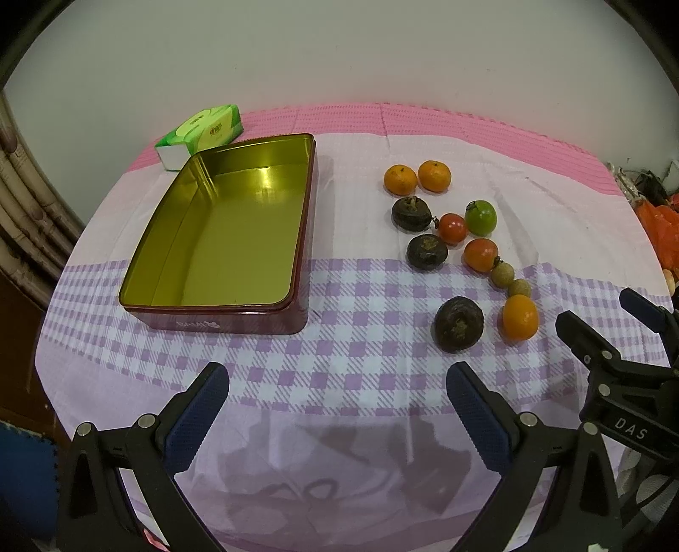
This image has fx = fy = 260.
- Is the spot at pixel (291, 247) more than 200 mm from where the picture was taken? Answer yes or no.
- yes
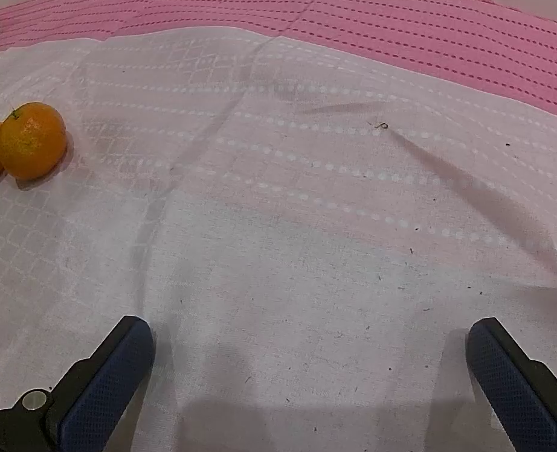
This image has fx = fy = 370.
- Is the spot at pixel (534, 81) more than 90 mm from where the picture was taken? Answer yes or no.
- yes
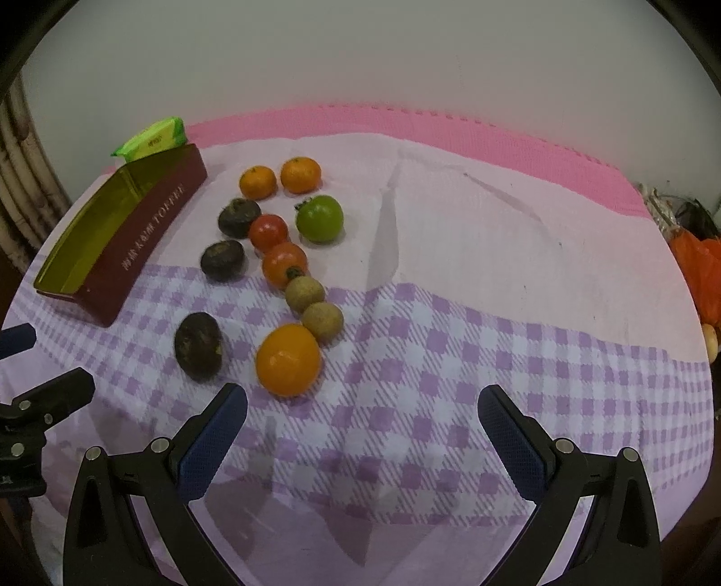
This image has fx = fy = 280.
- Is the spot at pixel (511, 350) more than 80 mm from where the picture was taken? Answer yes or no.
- yes
